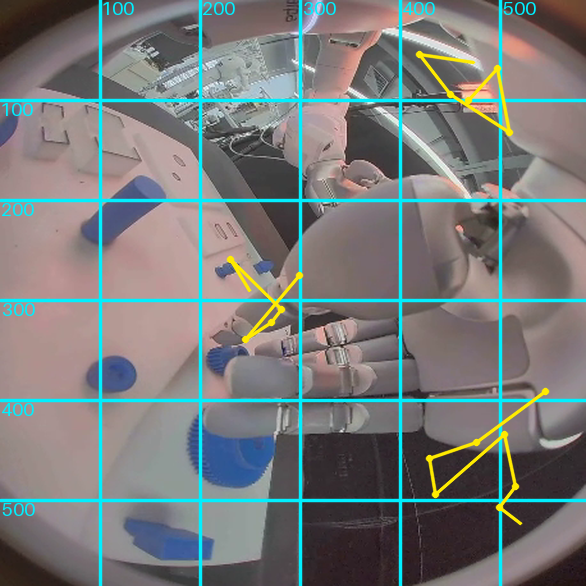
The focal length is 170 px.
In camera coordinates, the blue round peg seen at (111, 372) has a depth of 4.8 cm.
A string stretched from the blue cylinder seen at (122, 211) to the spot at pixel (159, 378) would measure 8.7 cm.
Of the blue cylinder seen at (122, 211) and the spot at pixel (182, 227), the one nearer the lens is the blue cylinder seen at (122, 211).
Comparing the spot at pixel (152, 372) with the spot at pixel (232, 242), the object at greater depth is the spot at pixel (232, 242).
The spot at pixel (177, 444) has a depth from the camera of 5.8 cm.
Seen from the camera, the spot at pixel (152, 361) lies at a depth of 7.6 cm.
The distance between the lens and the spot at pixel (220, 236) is 21.0 cm.
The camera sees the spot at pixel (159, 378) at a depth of 7.4 cm.
